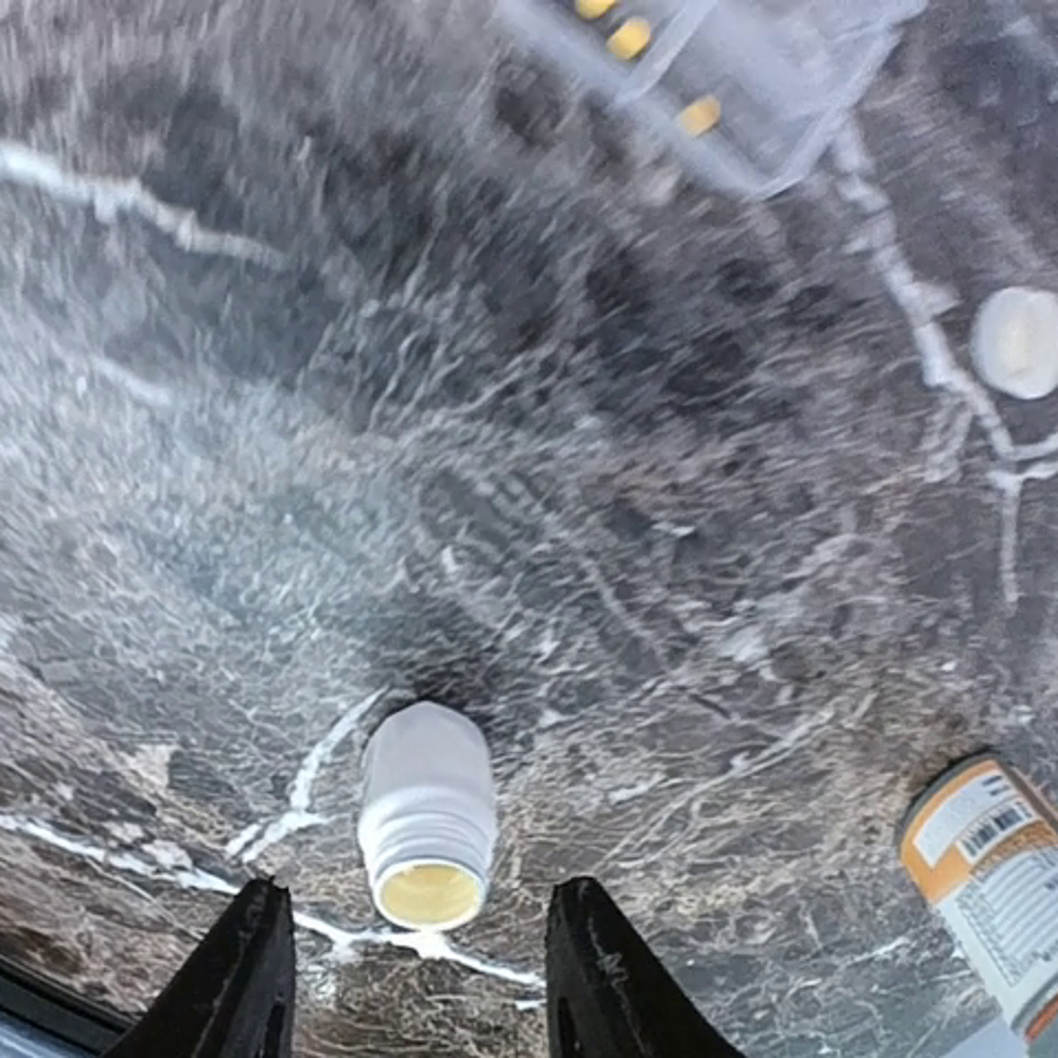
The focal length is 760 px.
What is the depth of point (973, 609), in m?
0.18
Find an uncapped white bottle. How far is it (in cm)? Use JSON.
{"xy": [428, 814], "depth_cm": 14.0}
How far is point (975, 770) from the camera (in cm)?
19.3
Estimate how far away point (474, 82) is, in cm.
12.2
